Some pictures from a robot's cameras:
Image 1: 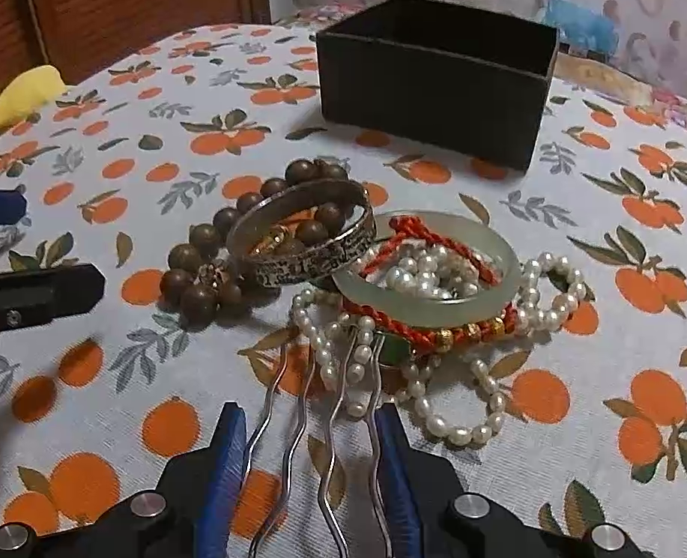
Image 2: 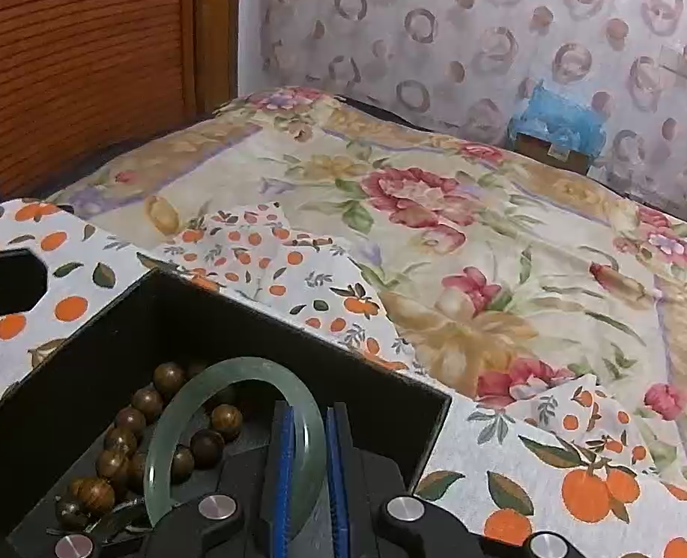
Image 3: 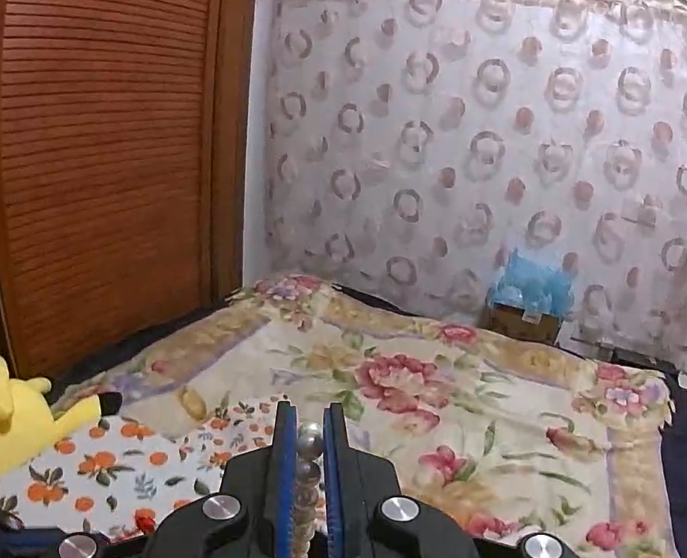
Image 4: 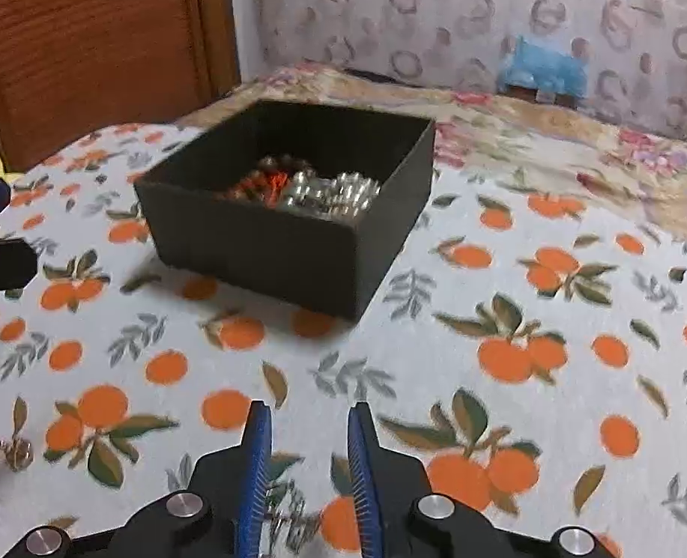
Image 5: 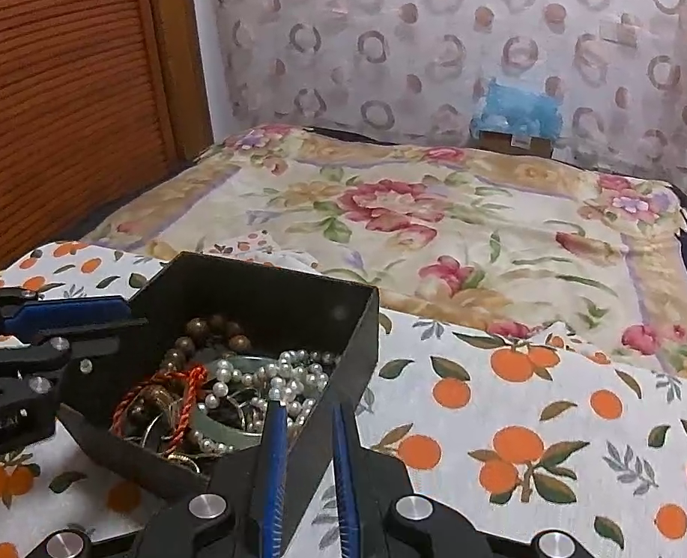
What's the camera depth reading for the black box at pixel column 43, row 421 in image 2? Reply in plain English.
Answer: 13.8 cm from the camera.
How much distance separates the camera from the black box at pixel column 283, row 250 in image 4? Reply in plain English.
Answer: The black box at pixel column 283, row 250 in image 4 sits about 20.6 cm away.
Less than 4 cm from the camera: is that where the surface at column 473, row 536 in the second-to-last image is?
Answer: Nope
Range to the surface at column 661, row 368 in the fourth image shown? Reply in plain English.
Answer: It's roughly 18.8 cm from the lens.
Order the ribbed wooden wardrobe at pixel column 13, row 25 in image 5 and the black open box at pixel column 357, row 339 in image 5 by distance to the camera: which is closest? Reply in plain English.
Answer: Closer: the black open box
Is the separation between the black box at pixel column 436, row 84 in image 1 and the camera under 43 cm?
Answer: Yep
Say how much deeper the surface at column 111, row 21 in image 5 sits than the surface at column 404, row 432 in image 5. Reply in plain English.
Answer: The surface at column 111, row 21 in image 5 is 74.0 cm farther back.
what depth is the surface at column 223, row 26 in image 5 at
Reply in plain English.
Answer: 199.4 cm, roughly.
